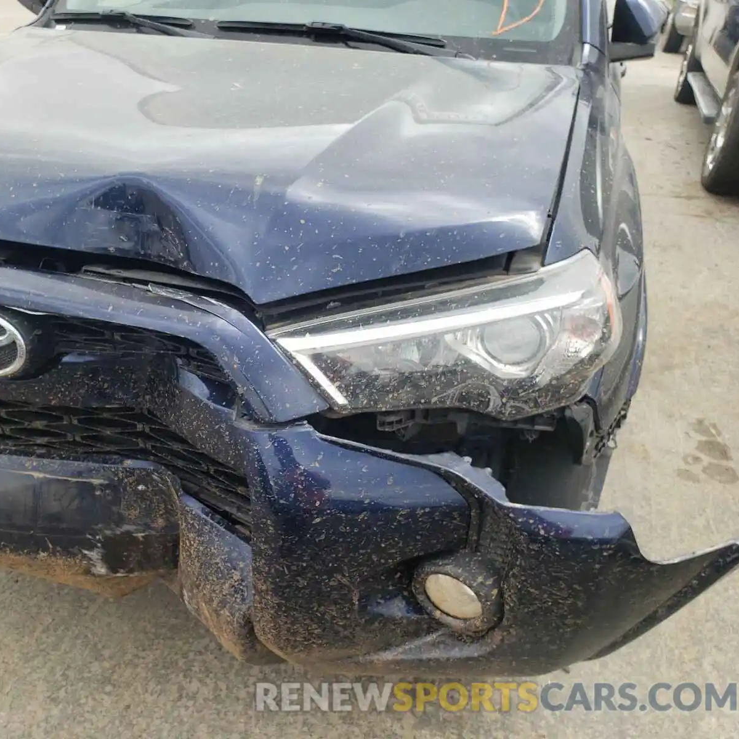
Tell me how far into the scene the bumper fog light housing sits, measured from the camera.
approx. 5.6 ft
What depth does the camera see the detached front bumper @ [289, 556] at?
approx. 5.6 ft
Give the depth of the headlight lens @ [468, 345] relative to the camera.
approx. 5.4 ft
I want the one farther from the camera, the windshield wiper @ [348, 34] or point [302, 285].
the windshield wiper @ [348, 34]
